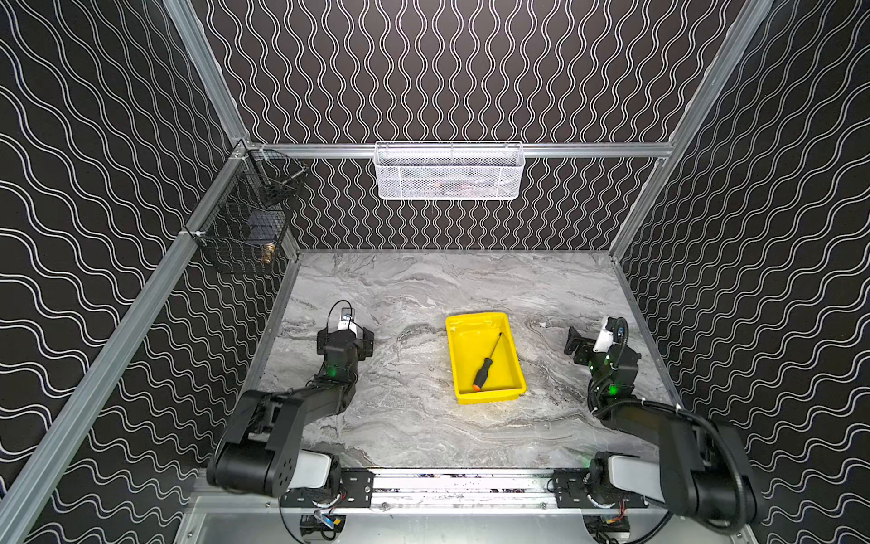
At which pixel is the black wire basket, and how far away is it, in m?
(244, 228), 0.958 m
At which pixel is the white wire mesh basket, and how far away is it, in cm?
(455, 171), 61.4 cm
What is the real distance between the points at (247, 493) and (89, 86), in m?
0.649
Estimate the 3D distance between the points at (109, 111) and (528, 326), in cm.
102.8
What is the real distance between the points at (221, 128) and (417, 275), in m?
0.677
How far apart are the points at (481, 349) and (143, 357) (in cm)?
75.6
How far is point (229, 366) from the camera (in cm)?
90.2
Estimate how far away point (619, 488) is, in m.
0.630
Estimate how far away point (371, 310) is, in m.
1.083
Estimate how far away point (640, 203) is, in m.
1.079
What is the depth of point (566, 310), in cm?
107.0
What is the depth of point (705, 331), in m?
0.833
